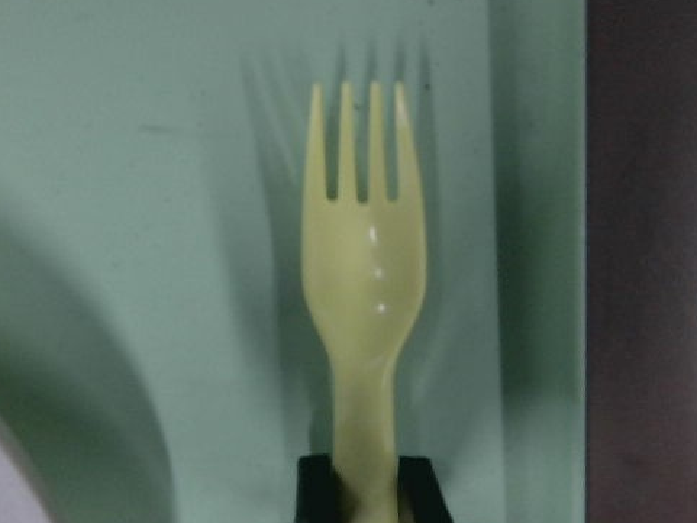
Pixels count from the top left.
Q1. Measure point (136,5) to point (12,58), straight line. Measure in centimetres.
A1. 2.7

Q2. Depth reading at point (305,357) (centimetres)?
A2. 15.2

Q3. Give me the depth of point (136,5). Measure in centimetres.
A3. 13.1

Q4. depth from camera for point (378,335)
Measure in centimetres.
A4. 13.9

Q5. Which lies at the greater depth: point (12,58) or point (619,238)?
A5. point (619,238)

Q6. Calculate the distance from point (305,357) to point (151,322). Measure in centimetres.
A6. 3.5

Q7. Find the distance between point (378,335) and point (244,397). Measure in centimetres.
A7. 3.7

